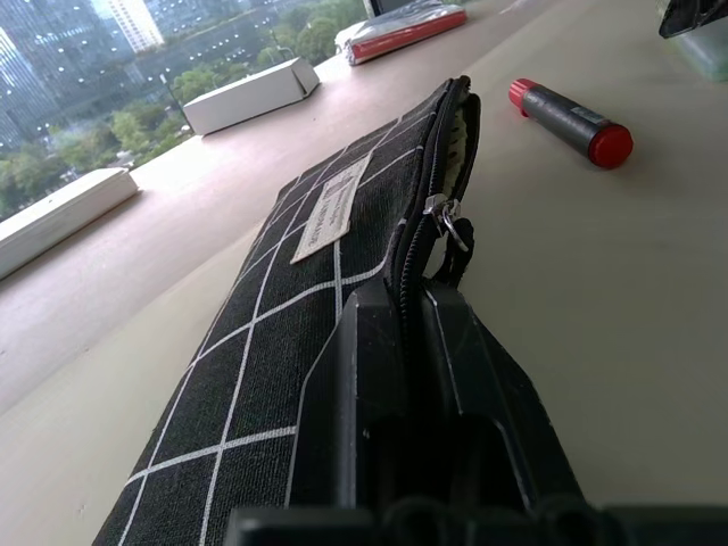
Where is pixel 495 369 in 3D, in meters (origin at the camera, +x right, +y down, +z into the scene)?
(0.020, 0.014, 0.067)

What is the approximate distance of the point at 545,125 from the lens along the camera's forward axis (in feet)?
0.671

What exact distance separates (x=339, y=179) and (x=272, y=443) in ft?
0.373

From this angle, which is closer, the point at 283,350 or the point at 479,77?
the point at 283,350

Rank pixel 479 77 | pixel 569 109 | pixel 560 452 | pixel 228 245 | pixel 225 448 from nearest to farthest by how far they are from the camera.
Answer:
pixel 560 452
pixel 225 448
pixel 569 109
pixel 228 245
pixel 479 77

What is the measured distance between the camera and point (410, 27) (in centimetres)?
46.8

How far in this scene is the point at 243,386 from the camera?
0.392ft

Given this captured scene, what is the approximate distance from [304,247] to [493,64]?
26.0 cm

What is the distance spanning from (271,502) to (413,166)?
0.096 metres

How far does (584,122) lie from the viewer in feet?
0.564

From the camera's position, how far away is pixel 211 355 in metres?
0.145

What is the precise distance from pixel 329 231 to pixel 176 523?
9.1cm

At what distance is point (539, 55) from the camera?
31.1 centimetres

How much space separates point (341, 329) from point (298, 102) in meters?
0.451

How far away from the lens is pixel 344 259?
131mm

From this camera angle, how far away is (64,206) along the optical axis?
0.380 m

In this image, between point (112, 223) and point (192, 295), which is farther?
point (112, 223)

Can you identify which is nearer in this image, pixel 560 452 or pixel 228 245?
pixel 560 452

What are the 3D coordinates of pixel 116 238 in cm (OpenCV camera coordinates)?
(-18.6, -2.7, 33.8)

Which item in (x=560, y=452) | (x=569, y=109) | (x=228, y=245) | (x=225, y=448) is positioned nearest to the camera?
(x=560, y=452)

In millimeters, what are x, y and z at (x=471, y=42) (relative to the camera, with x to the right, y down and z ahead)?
(101, -214, 412)

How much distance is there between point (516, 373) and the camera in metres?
0.069

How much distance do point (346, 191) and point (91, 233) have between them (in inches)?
11.80
